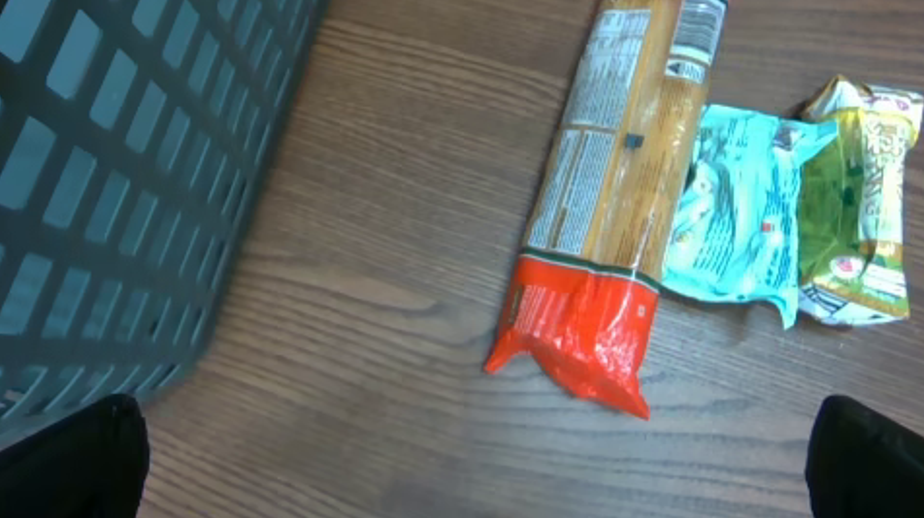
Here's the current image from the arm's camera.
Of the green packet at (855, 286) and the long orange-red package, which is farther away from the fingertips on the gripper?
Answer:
The green packet.
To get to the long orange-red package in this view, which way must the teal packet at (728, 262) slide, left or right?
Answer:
Left.
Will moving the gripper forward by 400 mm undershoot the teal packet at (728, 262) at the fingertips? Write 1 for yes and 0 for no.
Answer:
0
